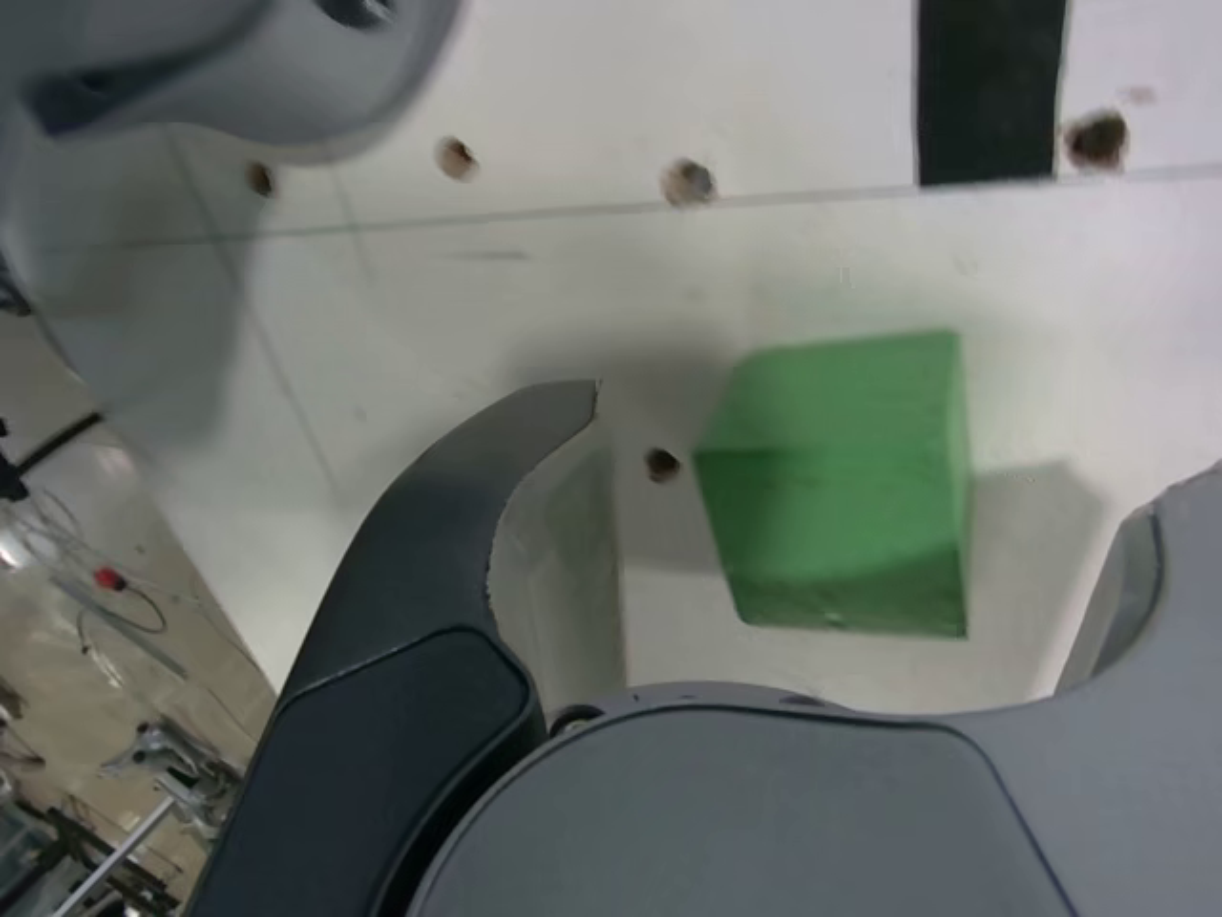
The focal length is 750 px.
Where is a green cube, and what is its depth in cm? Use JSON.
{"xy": [842, 478], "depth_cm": 11.7}
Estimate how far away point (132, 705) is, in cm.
290.6
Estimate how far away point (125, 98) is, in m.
0.138
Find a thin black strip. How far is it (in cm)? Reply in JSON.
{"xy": [990, 86], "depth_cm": 11.4}
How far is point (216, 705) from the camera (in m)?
2.616
